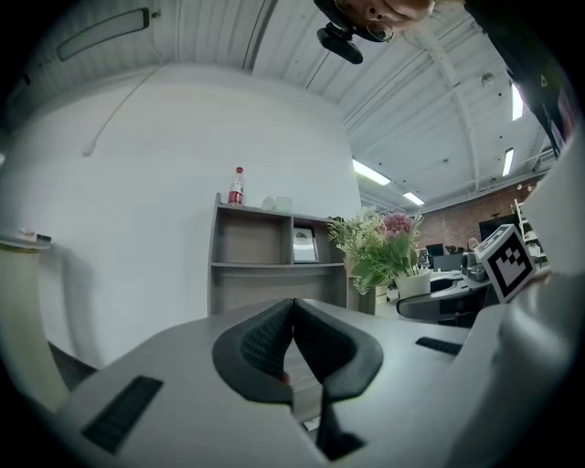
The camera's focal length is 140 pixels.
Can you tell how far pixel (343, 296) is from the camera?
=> 73.9 cm.
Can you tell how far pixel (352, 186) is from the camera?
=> 111.8 cm.
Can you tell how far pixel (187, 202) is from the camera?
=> 56.5 cm.
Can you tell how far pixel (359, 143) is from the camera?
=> 182.6 cm.
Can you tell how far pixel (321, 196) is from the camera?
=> 92.4 cm.
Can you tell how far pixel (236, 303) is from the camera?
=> 58.0 cm.
